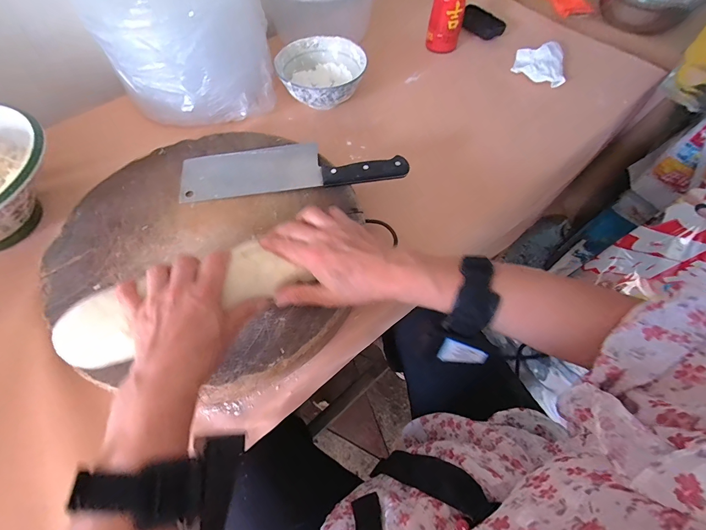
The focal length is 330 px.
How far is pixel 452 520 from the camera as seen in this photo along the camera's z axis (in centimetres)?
26.6

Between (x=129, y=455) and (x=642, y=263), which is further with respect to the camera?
(x=642, y=263)

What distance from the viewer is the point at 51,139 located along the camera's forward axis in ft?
1.67

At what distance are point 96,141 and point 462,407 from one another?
2.338ft

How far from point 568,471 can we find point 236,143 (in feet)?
1.63

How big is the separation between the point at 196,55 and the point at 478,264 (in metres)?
0.47

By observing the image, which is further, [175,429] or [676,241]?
[676,241]

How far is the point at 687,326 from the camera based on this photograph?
213 millimetres

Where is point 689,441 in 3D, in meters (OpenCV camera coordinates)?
(0.181, 0.095, 0.176)

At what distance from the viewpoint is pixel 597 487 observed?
18.9 cm

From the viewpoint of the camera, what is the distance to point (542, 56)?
2.020 feet

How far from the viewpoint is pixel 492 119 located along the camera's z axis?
66.1 cm

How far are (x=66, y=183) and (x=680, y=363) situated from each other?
28.18 inches

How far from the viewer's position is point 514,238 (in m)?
0.81

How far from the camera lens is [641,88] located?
1.885ft

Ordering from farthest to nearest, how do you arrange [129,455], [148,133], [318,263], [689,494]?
[148,133] → [318,263] → [129,455] → [689,494]

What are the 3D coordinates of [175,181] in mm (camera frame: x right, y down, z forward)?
(-231, -109, 427)

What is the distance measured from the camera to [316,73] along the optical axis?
1.913 ft

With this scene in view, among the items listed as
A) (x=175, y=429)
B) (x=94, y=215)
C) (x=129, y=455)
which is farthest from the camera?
(x=94, y=215)

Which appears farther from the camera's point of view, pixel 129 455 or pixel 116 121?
pixel 116 121

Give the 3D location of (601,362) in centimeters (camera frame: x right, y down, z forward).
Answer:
(18.0, 7.0, 23.7)

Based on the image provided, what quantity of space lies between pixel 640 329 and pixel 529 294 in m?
0.07

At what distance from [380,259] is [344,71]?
1.431ft
